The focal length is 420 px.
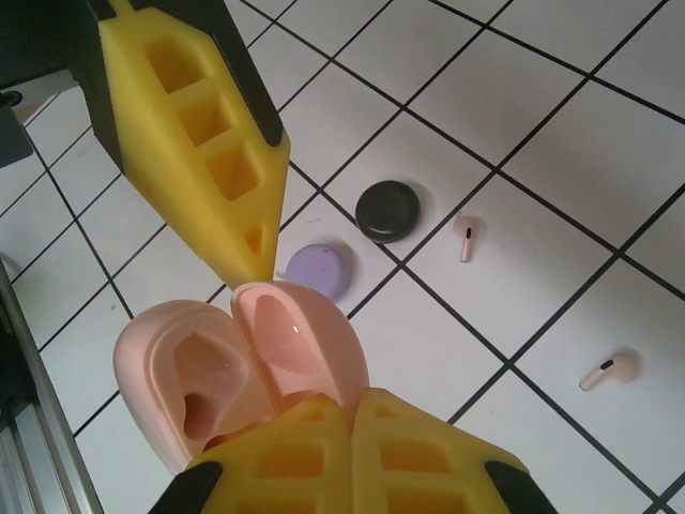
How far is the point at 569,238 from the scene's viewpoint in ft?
0.923

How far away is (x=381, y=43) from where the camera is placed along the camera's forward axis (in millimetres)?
391

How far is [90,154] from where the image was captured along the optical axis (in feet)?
1.569

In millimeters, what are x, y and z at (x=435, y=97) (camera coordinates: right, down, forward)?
(78, -137, 353)

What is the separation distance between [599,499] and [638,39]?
0.317m

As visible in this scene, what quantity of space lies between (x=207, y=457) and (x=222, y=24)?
0.085m

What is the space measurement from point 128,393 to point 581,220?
291mm

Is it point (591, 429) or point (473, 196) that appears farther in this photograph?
point (473, 196)

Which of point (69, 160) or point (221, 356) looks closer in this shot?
point (221, 356)

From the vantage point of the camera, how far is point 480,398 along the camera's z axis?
26.8 cm

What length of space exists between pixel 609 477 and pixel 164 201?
10.60 inches

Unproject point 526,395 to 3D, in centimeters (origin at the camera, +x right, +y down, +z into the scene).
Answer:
(11.4, 8.3, 26.0)

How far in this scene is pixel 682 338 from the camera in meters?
0.243

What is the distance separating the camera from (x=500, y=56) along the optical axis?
345 millimetres

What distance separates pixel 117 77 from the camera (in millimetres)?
82

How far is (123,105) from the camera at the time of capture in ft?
0.286

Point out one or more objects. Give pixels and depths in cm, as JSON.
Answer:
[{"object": "table", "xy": [535, 96], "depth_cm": 32.3}, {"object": "pink earbud", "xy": [610, 369], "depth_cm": 24.9}, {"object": "open pink charging case", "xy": [241, 375], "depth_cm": 8.6}]
